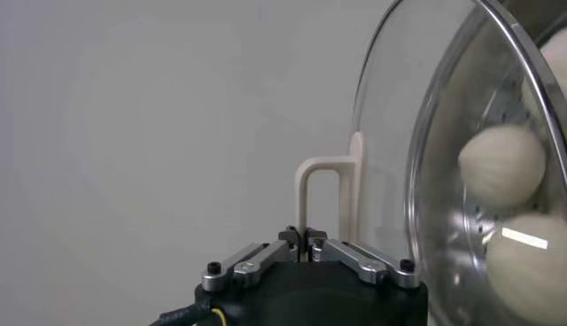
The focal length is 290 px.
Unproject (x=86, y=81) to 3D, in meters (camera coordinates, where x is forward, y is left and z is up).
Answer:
(0.516, 0.358, 0.152)

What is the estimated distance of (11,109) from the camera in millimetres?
522

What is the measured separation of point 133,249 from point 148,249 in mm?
29

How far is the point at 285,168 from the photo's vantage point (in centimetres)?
52.8

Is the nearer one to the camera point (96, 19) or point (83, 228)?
point (96, 19)

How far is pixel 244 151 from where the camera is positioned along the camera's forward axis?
0.524 meters

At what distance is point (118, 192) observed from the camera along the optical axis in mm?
538

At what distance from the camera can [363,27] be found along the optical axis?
1.622 feet

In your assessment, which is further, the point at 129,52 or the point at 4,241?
the point at 4,241

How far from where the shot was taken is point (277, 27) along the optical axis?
1.628 ft

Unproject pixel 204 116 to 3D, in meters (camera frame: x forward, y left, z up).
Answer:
(0.518, 0.146, 0.088)

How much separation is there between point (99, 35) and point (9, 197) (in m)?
0.346

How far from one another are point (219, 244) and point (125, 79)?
344mm

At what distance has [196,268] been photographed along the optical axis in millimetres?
555

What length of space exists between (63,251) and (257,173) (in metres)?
0.404

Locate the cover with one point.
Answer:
(399, 133)

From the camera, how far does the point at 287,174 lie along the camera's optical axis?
0.529 m
